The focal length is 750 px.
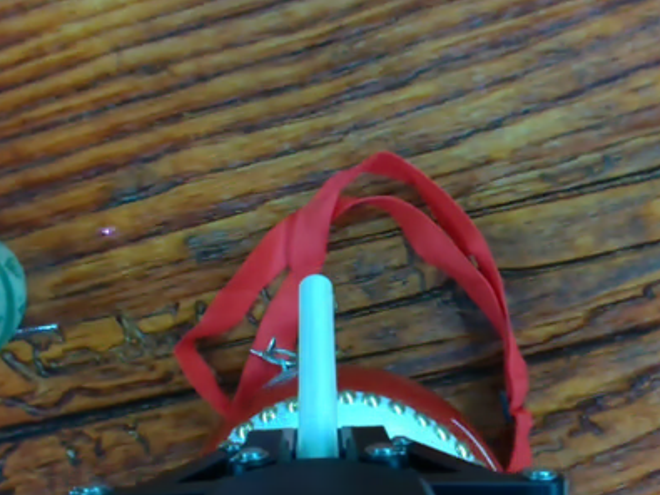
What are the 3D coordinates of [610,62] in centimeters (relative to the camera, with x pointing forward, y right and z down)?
(48.8, 18.0, -11.8)

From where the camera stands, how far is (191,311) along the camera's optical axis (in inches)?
19.12

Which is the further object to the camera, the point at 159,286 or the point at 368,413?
the point at 159,286

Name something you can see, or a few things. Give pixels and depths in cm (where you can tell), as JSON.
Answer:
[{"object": "strap", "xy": [451, 263], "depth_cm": 47.0}, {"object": "drumstick", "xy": [316, 362]}]

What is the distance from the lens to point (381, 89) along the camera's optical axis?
1.617 ft

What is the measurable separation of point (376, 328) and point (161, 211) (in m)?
0.16

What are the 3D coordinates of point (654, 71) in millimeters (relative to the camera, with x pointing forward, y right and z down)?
(486, 207, -113)

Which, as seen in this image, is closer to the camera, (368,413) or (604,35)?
(368,413)

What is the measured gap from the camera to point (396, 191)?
484mm

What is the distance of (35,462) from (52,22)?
0.29 m

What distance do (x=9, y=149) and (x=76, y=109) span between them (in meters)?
0.05

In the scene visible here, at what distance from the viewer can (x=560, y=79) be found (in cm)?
48.8

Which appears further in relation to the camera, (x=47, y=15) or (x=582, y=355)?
(x=47, y=15)

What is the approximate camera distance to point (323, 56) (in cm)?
49.7

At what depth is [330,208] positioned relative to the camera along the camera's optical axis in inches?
18.16

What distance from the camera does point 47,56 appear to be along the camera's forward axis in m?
0.51

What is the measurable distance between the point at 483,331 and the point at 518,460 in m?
0.08

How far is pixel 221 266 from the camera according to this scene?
1.599 ft
